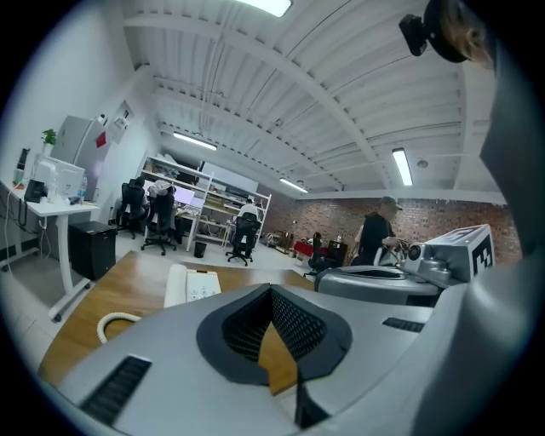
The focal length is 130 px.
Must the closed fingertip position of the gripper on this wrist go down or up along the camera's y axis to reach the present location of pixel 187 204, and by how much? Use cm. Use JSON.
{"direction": "up", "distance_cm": 30.2}

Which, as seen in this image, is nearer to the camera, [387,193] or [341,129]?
[341,129]

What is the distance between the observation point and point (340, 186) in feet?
12.446

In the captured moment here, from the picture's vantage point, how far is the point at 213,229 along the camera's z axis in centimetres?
378.5

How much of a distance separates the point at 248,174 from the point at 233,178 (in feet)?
6.116

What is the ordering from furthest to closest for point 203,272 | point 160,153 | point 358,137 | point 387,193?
point 160,153
point 387,193
point 358,137
point 203,272

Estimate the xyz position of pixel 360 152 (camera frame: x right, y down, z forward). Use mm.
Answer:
(1805, -1270, 2143)

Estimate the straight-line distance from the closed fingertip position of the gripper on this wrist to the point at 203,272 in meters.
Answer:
0.398

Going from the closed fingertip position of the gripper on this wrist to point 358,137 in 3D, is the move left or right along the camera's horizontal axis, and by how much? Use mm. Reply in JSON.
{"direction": "right", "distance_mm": 1397}

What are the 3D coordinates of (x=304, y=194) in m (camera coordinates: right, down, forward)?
(1.352, -0.858, 5.119)

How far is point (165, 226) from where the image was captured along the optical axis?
1.745 meters

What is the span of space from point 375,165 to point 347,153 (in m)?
0.637

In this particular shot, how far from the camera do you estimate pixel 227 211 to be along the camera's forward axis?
3.514m

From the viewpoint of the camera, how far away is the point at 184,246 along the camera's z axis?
2420 mm

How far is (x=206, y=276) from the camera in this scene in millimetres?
379

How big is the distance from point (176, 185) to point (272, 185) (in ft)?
10.362

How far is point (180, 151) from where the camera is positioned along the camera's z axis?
3.194 metres

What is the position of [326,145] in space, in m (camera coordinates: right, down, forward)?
(1.136, -1.450, 2.334)

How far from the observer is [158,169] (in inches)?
115.25

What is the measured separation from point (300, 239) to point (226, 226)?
269.2 cm

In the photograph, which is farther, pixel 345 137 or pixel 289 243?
pixel 289 243

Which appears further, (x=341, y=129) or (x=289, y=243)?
(x=289, y=243)

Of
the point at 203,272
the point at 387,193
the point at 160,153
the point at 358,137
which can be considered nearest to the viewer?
the point at 203,272

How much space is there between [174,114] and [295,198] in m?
4.959

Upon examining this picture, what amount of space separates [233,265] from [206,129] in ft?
10.942

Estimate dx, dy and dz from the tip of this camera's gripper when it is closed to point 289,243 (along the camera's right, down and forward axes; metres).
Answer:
(0.699, 1.048, 4.908)

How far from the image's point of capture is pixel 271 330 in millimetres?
325
